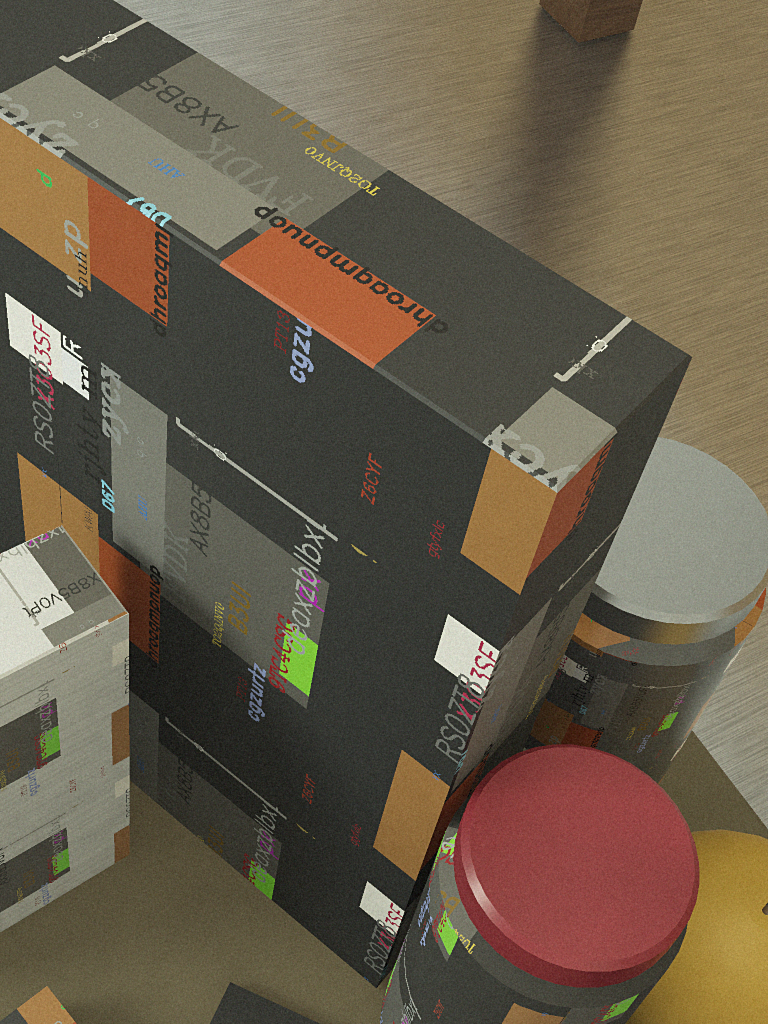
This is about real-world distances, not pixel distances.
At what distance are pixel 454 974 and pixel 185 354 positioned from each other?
18.4 cm

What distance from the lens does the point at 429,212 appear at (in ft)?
1.081

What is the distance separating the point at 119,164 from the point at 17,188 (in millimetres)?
34

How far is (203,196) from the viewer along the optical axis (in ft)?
1.057

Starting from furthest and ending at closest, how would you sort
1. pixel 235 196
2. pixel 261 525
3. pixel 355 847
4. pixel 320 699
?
pixel 355 847
pixel 320 699
pixel 261 525
pixel 235 196

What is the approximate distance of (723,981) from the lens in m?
0.438

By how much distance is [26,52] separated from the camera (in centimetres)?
34.6

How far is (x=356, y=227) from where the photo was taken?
0.323 metres

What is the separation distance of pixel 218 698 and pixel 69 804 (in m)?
0.062

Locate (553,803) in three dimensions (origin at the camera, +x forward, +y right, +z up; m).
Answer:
(0.384, 0.046, -0.078)

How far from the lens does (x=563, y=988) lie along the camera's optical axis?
0.370m

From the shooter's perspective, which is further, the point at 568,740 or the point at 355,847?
the point at 568,740

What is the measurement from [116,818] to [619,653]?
0.180 meters

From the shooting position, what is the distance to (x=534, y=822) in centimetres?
38.0

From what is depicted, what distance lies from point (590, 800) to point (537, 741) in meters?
0.095

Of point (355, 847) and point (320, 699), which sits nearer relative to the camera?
point (320, 699)

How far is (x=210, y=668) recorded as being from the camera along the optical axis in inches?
16.91

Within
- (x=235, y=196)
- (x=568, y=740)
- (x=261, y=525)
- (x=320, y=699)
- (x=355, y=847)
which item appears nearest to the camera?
(x=235, y=196)

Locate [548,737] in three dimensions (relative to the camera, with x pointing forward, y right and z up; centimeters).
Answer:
(47.6, 5.5, -7.5)

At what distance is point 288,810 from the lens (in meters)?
0.453

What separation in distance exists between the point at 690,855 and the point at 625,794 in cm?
2.3

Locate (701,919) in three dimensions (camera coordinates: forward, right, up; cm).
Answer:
(44.6, 9.9, -12.7)

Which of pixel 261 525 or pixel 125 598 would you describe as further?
pixel 125 598
